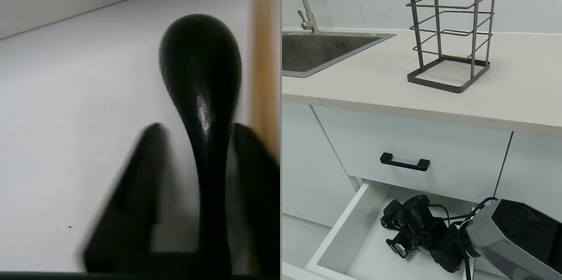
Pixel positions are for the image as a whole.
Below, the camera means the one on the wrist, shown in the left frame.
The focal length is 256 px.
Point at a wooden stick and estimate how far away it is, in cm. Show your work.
Location: (263, 70)
Opposite edges: (253, 78), (274, 78)
Apparent size = 274 - 253 = 21 px
True size ~ 1.1 cm
Distance from the camera = focal length * true size / apparent size = 256 * 1.1 / 21 = 13.4 cm
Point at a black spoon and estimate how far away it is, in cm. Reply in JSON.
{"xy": [201, 70], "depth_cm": 11.3}
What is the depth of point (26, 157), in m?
0.126
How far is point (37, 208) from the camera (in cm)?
12.3
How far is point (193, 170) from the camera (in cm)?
12.6
